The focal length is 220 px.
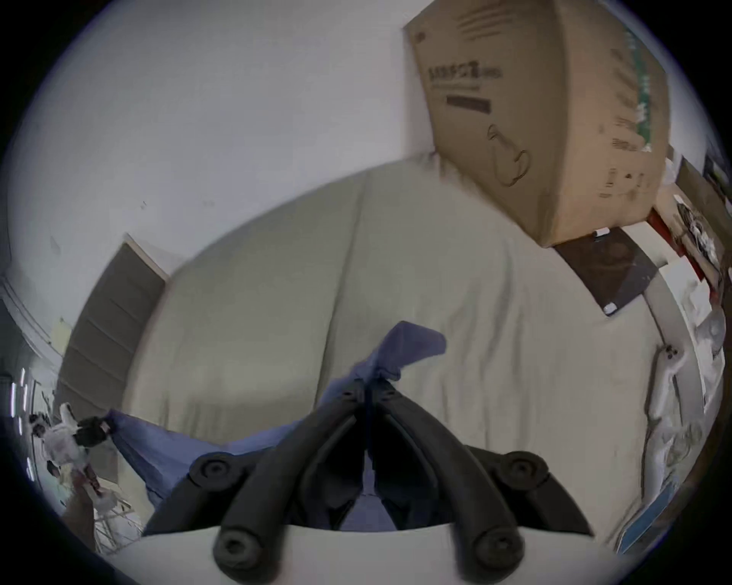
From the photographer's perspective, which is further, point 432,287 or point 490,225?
point 490,225

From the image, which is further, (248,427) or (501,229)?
(501,229)

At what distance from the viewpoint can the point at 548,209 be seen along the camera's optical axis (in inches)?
9.73

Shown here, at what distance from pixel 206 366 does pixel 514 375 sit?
1.816 feet

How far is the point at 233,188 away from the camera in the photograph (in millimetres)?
683

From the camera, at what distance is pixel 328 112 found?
1.784 ft

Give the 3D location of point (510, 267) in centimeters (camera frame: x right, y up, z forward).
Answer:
(23.1, 4.1, 29.6)

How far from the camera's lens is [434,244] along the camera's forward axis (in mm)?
373

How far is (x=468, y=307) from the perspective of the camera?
281mm

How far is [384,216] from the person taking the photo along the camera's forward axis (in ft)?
1.56

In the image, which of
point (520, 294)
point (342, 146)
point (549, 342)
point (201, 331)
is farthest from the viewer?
point (342, 146)

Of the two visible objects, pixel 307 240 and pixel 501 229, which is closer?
pixel 501 229

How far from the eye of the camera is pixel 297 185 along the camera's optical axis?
73.1 cm

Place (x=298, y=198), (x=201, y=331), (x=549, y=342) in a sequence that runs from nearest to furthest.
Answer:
(x=549, y=342) → (x=201, y=331) → (x=298, y=198)

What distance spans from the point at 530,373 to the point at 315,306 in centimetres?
34.2

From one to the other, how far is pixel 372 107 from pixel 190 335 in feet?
2.92

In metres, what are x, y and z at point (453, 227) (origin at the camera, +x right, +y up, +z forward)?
(0.171, 0.126, 0.386)

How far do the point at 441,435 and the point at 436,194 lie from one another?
529 millimetres

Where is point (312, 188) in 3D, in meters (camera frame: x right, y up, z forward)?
(-0.202, 0.396, 0.749)

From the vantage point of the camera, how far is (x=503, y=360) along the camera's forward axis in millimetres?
223

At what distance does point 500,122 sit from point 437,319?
37.5 centimetres

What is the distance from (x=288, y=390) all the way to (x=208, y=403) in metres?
0.20

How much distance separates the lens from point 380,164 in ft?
2.32
